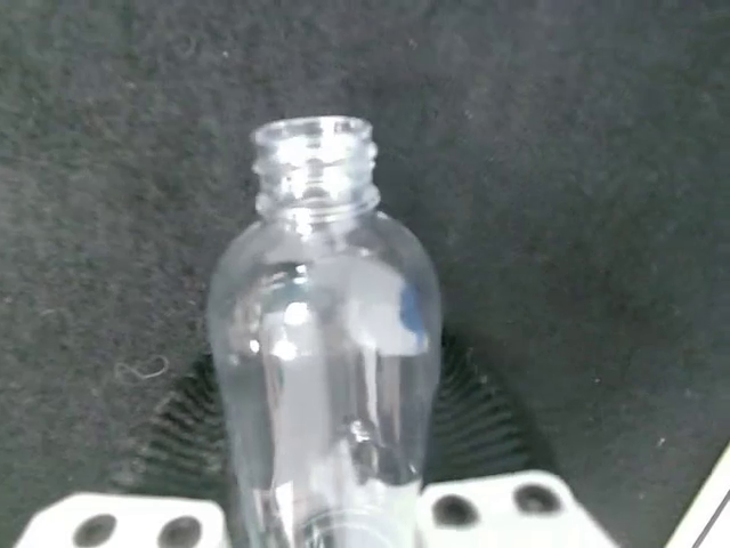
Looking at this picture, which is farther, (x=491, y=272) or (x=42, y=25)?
(x=491, y=272)

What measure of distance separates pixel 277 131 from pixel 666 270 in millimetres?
92

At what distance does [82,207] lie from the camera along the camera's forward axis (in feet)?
0.350

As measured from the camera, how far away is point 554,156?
0.352 ft

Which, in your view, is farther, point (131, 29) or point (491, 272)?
point (491, 272)

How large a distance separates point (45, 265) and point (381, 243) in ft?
0.236

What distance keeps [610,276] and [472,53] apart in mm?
59

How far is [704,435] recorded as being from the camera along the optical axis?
139 mm

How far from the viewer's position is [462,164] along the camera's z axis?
0.351ft

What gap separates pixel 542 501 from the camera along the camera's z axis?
0.260 feet

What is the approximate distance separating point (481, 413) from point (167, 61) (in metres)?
0.088

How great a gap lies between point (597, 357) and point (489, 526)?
6.7 centimetres

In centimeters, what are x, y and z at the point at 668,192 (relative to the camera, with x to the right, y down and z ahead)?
(6.6, -1.6, 11.1)

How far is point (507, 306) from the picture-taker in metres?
0.121

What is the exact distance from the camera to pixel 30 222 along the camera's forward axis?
0.107 m

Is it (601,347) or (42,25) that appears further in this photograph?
(601,347)

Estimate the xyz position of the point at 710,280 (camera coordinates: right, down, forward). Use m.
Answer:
(0.081, 0.003, 0.120)

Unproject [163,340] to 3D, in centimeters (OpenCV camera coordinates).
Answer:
(-4.5, 1.7, 12.0)

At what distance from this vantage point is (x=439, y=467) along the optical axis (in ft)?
0.284

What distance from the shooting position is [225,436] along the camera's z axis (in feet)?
0.314

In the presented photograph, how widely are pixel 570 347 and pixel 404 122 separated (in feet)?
0.223
